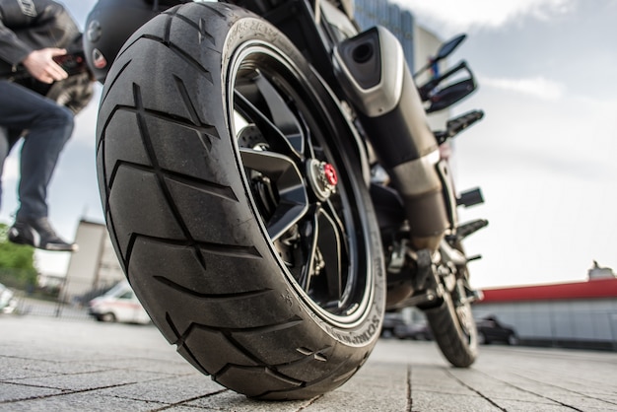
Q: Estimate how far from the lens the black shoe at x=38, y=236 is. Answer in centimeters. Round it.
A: 200 cm
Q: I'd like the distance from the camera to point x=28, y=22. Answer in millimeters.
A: 2058 mm
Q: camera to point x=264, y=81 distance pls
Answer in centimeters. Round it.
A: 165 cm
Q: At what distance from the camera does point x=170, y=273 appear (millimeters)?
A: 1071 mm
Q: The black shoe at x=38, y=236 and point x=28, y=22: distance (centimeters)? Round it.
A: 88 cm
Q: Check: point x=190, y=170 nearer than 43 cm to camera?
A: nope
